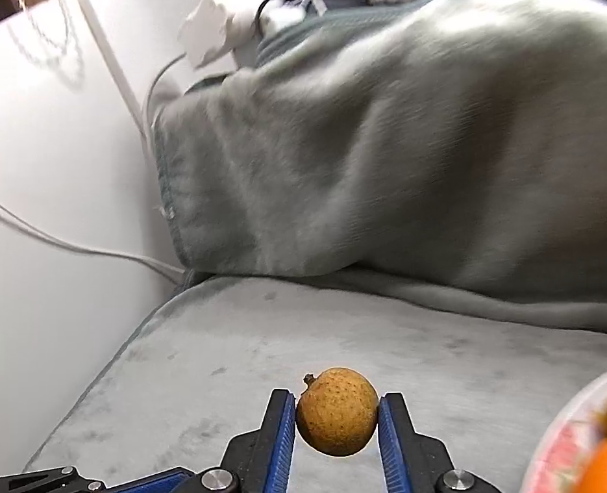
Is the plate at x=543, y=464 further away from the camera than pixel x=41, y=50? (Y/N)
N
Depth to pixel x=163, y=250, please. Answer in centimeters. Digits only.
46.0
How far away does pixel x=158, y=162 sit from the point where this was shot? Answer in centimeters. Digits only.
39.0
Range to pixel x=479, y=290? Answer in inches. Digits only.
11.0
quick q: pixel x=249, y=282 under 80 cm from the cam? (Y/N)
Y
